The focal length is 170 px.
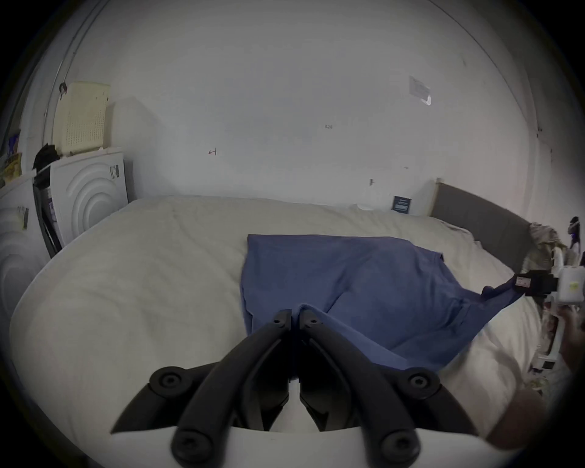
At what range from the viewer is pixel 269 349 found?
67 millimetres

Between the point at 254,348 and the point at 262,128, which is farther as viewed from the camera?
the point at 262,128

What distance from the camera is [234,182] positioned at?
3.113 feet

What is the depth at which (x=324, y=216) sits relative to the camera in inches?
30.12

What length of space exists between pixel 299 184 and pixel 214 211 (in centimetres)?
53.1

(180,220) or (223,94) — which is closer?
(180,220)

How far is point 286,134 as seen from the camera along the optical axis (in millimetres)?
860

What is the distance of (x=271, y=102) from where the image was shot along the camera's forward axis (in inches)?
30.29

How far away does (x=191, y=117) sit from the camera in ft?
2.44

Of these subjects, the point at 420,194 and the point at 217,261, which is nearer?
the point at 217,261

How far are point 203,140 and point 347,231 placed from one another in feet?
2.98

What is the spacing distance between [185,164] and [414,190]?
1.58m

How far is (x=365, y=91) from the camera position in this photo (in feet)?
2.49

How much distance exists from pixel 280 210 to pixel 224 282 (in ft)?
1.62

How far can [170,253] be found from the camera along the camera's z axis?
1.206ft

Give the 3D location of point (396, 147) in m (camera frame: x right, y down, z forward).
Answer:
(0.688, -0.582, 0.927)

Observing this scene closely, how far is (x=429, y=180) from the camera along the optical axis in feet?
3.42

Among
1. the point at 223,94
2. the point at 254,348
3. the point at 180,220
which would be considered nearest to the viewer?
the point at 254,348

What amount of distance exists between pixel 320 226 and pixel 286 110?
0.68 metres

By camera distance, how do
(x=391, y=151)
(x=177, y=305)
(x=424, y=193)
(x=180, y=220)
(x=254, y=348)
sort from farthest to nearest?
1. (x=424, y=193)
2. (x=391, y=151)
3. (x=180, y=220)
4. (x=177, y=305)
5. (x=254, y=348)

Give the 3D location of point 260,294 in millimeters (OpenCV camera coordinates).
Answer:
(-59, 107, 296)

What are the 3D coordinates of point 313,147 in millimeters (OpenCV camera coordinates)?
(116, -495, 905)

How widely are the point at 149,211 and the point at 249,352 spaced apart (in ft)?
2.67
